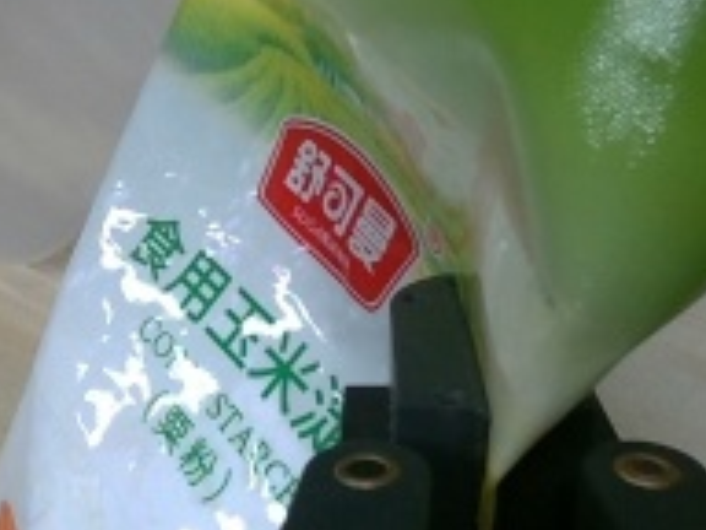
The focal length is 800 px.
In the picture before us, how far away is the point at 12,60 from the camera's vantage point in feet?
0.695

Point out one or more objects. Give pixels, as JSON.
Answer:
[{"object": "film", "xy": [527, 355]}]

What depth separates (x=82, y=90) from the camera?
236mm

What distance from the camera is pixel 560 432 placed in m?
0.084

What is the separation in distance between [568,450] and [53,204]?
0.201 meters

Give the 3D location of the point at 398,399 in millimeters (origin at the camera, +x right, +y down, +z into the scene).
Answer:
(5, 14, 80)

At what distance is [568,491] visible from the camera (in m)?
0.078

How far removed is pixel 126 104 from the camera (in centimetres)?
25.4

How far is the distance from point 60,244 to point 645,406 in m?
0.180

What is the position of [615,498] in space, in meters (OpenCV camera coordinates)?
(0.023, 0.020, 0.067)

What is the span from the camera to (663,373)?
186 millimetres

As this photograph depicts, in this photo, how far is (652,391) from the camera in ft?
0.608

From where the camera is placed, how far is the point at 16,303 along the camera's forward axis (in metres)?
0.261
